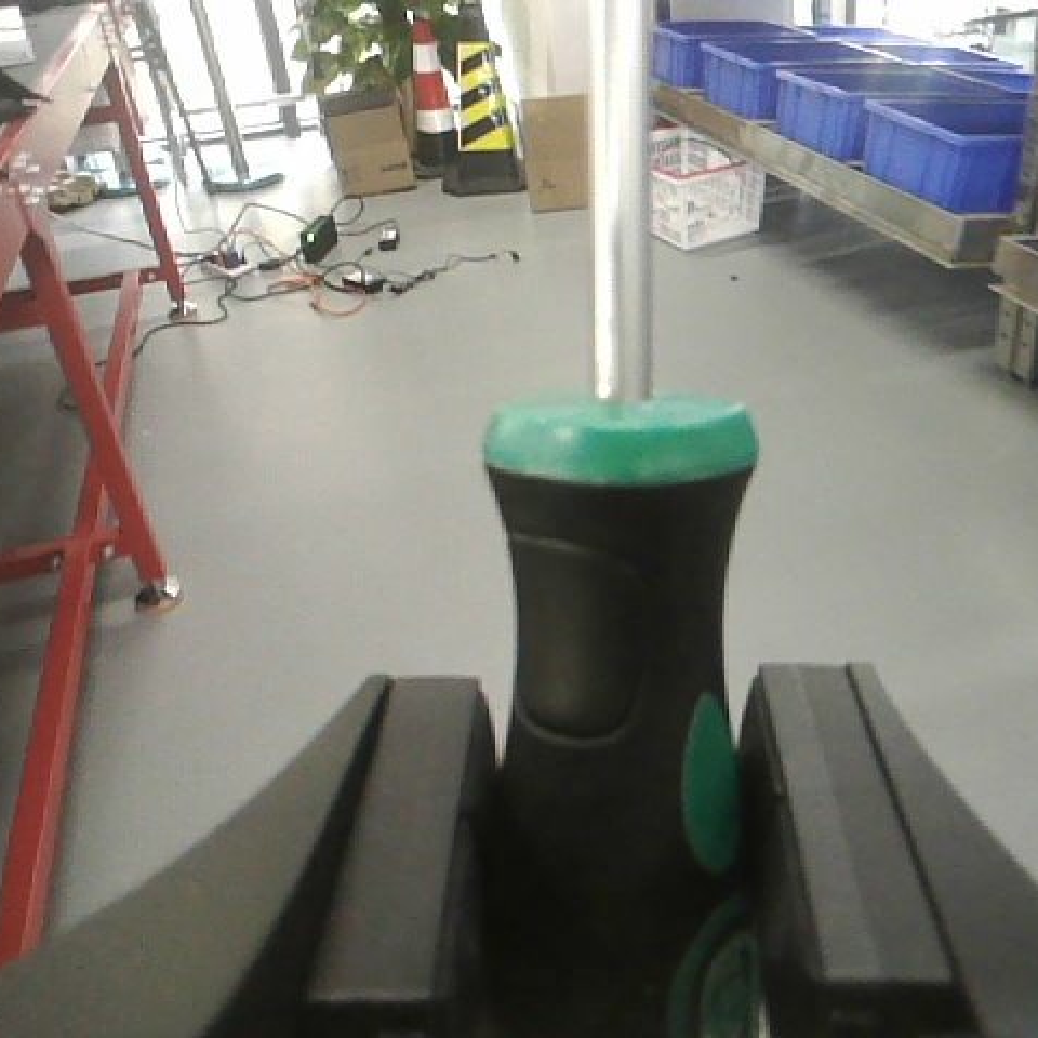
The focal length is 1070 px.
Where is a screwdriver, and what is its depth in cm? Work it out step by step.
Pixel: (621, 481)
Edge pixels: (489, 473), (751, 473)
Size in the image = 751 - 489 = 262 px
Real size ≈ 2.5 cm
Depth = focal length × real size / size in the image = 1070 × 2.5 / 262 = 10.2 cm
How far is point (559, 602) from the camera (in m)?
0.097
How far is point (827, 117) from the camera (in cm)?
258.1
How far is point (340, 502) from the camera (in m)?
2.100
